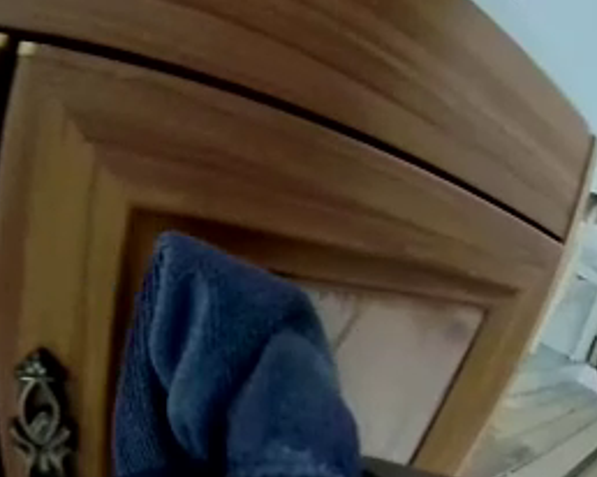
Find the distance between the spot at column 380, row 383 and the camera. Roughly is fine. The camera is 16 centimeters from the spot at column 380, row 383.
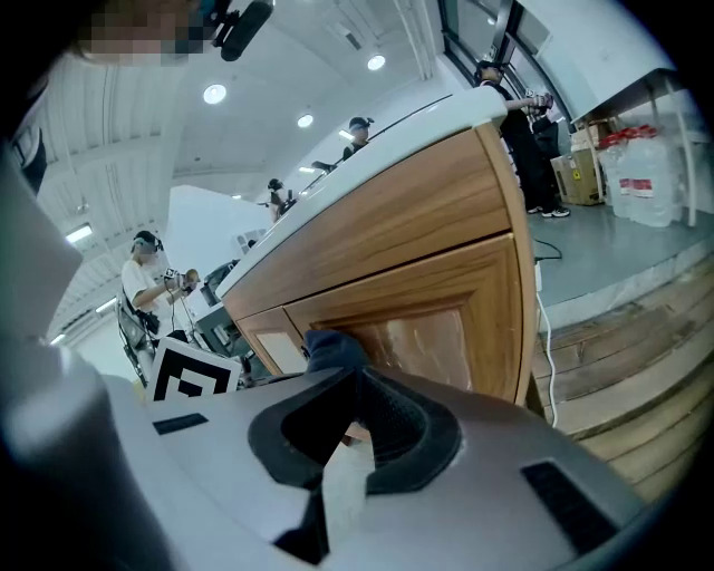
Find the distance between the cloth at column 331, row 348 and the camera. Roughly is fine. The camera is 19 centimeters from the cloth at column 331, row 348.
